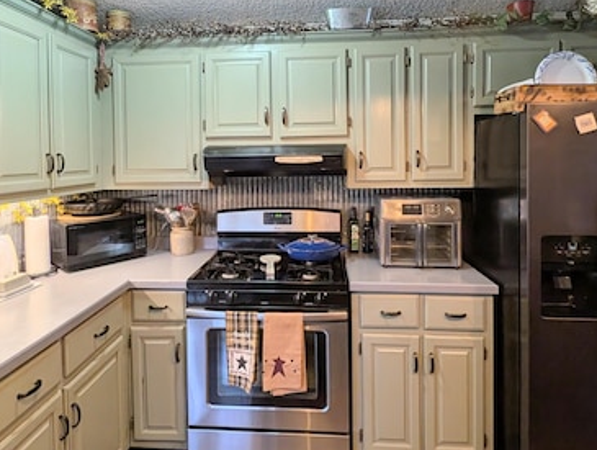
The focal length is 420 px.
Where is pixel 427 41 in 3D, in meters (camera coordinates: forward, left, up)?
(2.27, -0.73, 1.05)

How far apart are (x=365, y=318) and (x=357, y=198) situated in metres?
0.85

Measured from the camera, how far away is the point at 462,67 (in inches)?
89.9

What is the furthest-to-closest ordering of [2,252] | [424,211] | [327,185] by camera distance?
1. [327,185]
2. [424,211]
3. [2,252]

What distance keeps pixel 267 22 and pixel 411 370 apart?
6.76 ft

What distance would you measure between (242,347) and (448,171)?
1.46 meters

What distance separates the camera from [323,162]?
2308 millimetres

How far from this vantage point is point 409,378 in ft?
7.13

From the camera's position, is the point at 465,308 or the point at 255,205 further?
the point at 255,205

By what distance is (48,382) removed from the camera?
5.09 ft

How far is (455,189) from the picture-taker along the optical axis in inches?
103

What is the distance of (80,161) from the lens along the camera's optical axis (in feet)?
7.37

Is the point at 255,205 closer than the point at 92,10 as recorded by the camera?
No

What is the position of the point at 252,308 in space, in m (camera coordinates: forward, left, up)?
(2.08, 0.22, -0.38)

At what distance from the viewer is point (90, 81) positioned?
7.48ft

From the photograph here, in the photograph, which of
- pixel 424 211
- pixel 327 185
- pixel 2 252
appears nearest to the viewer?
pixel 2 252

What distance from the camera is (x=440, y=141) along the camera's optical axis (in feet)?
7.78

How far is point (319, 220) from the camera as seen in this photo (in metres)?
2.62

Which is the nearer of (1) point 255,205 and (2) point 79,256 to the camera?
(2) point 79,256

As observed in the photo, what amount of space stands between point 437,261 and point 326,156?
83 cm

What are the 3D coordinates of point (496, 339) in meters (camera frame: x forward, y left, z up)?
(2.11, -0.93, -0.51)

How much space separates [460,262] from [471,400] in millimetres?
651

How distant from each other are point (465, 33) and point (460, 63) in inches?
6.5
